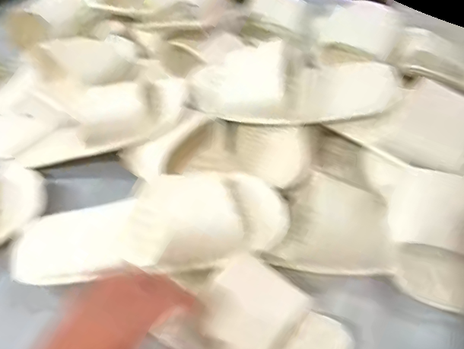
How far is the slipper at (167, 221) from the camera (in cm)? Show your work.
Opposite edges: (15, 244), (289, 213)
Physical size across the view ≈ 26.6 cm
Size in the image = √((289 − 15)² + (244 − 213)²) = 276 px
Focal length ≈ 470 px
Distance from the camera = focal length × physical size ÷ size in the image = 470 × 26.6 ÷ 276 = 45.3 cm
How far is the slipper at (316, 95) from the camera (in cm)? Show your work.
Opposite edges: (189, 85), (401, 85)
Physical size across the view ≈ 24.1 cm
Size in the image = 401 − 189 = 212 px
Distance from the camera = focal length × physical size ÷ size in the image = 470 × 24.1 ÷ 212 = 53.4 cm
